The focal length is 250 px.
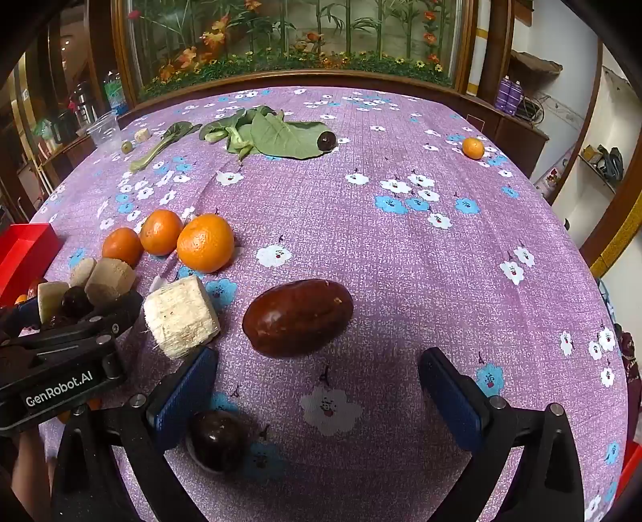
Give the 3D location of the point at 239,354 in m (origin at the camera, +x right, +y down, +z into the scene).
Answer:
(-0.038, 0.038, 0.114)

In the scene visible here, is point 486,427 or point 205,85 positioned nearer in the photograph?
point 486,427

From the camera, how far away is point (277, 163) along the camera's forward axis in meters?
0.221

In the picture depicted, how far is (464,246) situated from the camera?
157 millimetres

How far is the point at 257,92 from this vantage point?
0.439m

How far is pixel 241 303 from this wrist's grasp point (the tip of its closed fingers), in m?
0.048

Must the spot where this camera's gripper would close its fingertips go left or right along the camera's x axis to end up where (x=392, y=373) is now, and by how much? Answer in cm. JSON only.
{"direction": "right", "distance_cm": 3.5}

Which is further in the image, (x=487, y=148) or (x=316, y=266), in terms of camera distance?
(x=487, y=148)

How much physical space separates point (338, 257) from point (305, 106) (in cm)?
35.6

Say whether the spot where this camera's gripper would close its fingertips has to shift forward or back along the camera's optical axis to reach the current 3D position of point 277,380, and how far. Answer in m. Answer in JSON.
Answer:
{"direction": "back", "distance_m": 0.022}

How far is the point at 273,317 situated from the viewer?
10.2 centimetres

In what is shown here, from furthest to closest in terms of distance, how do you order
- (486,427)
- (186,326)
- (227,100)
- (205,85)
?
1. (205,85)
2. (227,100)
3. (186,326)
4. (486,427)

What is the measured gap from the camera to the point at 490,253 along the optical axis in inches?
6.03

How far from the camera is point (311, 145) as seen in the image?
0.245 metres

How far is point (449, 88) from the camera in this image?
33.58 inches

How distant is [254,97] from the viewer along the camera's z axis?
409 millimetres

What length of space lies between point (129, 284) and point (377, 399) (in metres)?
0.159

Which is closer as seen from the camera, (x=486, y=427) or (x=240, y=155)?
(x=486, y=427)

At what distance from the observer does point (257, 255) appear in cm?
15.0

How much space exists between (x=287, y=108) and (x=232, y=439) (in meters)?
0.449

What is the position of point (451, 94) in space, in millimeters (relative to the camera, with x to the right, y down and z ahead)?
(681, -926, 852)

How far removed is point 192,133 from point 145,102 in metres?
1.228

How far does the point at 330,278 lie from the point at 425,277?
0.059 meters

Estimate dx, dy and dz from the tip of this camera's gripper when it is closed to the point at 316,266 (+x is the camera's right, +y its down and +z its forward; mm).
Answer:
(-2, -43, 17)

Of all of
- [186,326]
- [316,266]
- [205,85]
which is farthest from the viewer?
[205,85]

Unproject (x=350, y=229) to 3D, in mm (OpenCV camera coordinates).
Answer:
(23, -32, 165)

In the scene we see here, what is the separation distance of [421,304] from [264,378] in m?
0.092
